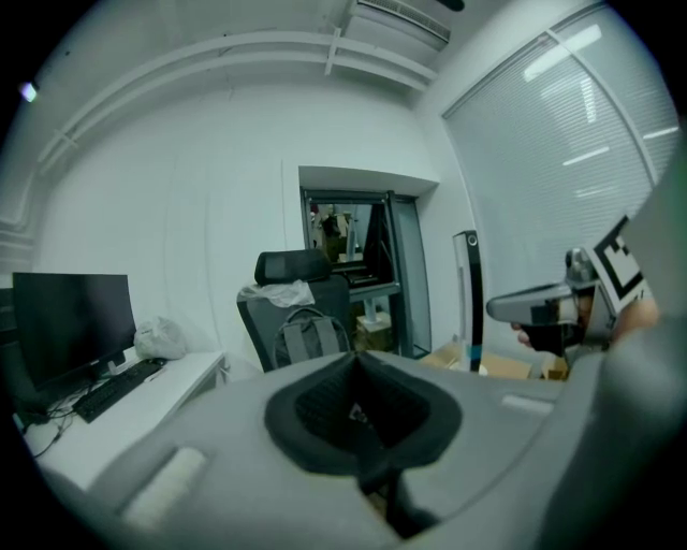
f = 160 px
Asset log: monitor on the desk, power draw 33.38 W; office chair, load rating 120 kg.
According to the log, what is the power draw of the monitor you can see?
33.38 W
Please compute the straight-line distance between the spot at pixel column 402, row 194 and the backpack located at column 312, row 335. [inches] Leave out the unit.
62.7
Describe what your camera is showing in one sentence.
A fisheye view of a white-walled room shows a desk with a monitor and keyboard on the left, an office chair with a backpack in the middle, and a hand holding a device with a black-and-white marker on the right.
distance from camera to the spot at pixel column 222, row 254? [inches] Leave out the unit.
32.3
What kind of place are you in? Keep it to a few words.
An office or lab room
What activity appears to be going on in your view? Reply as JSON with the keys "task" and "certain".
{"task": "someone seems to be holding up a handheld device with a black-and-white marker on it, with no clear object being manipulated", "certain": false}
Of the backpack located at column 312, row 335 and the spot at pixel column 294, row 203, which sits deeper in the scene?
spot at pixel column 294, row 203
